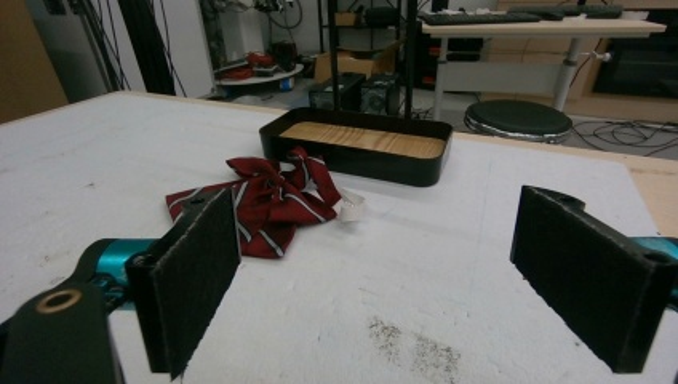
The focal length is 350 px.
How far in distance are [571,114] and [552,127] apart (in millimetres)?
1658

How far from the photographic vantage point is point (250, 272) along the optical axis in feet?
0.786

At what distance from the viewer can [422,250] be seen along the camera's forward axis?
9.90 inches

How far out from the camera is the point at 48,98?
164.5 cm

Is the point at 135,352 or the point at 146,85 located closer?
the point at 135,352

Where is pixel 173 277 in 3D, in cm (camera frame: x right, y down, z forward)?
(-3.2, 1.6, 6.6)

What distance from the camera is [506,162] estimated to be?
36.0 centimetres

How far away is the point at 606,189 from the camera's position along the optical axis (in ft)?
1.017

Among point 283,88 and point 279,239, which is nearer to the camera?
point 279,239

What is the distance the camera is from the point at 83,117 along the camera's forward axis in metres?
0.547

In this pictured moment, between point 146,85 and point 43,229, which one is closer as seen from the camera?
point 43,229

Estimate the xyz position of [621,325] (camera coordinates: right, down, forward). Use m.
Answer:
(0.054, 0.026, 0.067)

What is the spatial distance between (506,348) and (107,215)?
0.324 metres

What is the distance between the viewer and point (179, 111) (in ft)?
1.815

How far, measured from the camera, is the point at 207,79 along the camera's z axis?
8.349 ft

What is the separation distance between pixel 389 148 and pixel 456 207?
0.112 m

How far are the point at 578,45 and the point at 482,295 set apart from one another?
6.013 ft
